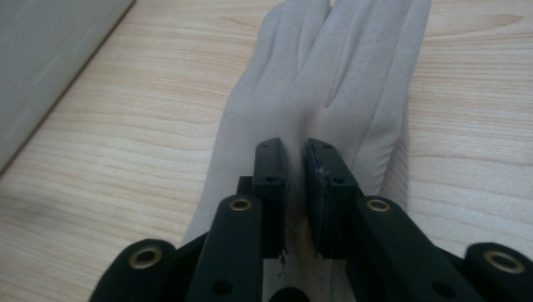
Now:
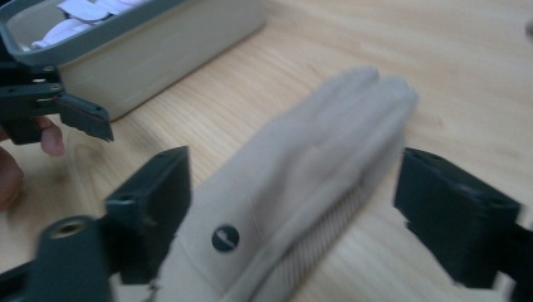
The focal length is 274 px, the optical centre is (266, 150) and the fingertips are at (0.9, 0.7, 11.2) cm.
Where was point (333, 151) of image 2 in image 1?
[354, 102]
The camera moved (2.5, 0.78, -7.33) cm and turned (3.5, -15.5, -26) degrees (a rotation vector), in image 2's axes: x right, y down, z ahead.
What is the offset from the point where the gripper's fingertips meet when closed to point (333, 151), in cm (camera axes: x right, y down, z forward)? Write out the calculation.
In image 1: (354, 102)
Lens distortion: small
Corrected for the turn = (354, 102) rotated by (-3.5, 15.5, 26) degrees = (454, 180)
Shift in x = 454 - 333 = 121 px
Pixels from centre = 454 - 266 = 188 px
Depth = (focal length * move right - pixels from centre * move ahead) / shift = (274 * 2.5 - 188 * (-7.33)) / 121 = (685 - (-1378.04)) / 121 = 2063.04 / 121 = 17.0 cm
Right of the camera = (x - centre x) * depth / focal length = (333 - 266) * 17.0 / 274 = 4.2 cm
Down from the camera = (y - centre y) * depth / focal length = (151 - 150) * 17.0 / 274 = 0.1 cm
Offset = (right, down, depth) - fingertips = (4.2, 0.1, 17.0) - (0.9, 0.7, 11.2) = (3.3, -0.6, 5.8) cm
Between the fingers? no
